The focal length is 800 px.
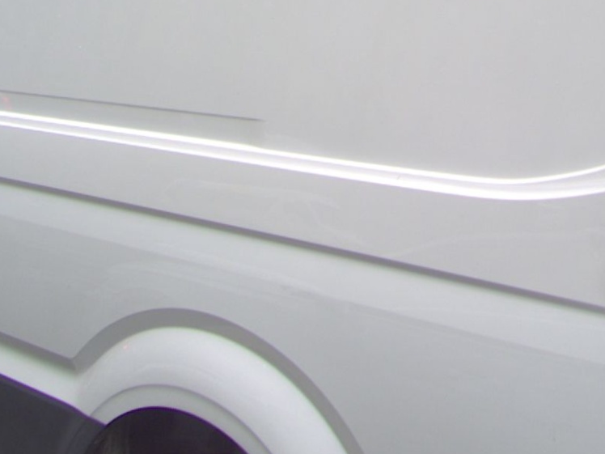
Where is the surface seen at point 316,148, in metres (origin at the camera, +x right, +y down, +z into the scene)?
(0.03, -0.14, 1.54)

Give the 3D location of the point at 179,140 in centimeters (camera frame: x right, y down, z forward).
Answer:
(-29, -21, 204)

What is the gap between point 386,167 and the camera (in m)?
1.68

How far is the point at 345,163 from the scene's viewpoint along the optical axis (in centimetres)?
174

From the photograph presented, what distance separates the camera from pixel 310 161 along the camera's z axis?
70.3 inches

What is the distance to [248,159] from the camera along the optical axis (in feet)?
6.22

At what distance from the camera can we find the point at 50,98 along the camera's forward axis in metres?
2.41

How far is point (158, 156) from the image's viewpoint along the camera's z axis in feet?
6.78

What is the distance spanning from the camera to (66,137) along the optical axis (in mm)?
2289

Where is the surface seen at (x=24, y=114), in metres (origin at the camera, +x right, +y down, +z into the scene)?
(-0.78, -0.32, 2.49)

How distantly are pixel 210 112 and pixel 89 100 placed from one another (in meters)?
0.53

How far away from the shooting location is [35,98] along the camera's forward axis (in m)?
2.45

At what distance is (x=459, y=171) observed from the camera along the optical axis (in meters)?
1.55
